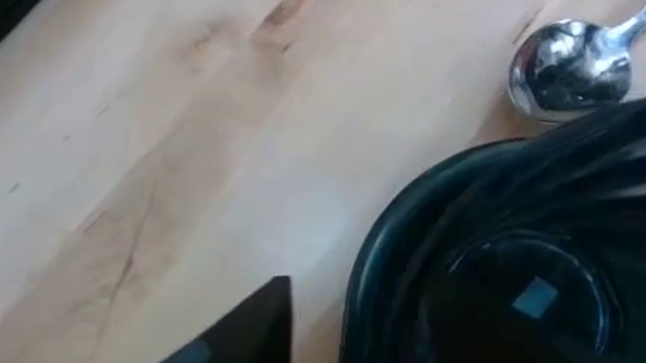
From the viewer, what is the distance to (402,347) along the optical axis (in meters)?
0.161

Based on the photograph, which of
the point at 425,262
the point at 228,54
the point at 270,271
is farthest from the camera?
the point at 228,54

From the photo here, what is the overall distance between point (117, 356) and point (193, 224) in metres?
0.060

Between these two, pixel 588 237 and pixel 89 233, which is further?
pixel 89 233

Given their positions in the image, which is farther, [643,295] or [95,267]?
[95,267]

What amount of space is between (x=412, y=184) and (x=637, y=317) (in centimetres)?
9.2

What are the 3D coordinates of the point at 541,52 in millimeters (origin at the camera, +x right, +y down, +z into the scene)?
(84, -50, 189)

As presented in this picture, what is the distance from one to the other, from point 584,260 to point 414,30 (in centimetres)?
11.5

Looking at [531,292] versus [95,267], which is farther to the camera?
[95,267]

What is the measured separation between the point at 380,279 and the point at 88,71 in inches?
6.38

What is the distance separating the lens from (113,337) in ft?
0.617

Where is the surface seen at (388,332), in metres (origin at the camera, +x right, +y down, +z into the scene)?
(0.022, 0.051, 0.159)

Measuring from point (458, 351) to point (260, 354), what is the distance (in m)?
0.039

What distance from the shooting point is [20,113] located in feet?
0.713

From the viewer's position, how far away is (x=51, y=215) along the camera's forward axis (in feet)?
0.668

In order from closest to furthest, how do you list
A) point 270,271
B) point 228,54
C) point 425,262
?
point 425,262, point 270,271, point 228,54

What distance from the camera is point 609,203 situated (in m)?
0.161

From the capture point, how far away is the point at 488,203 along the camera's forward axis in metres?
0.160

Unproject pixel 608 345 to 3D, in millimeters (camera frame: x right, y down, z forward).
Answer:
(100, 58, 164)

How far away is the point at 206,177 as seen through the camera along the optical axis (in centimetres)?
20.2

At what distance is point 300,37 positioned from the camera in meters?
0.215

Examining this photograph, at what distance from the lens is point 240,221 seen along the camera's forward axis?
0.642 ft

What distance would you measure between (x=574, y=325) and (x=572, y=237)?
0.031m
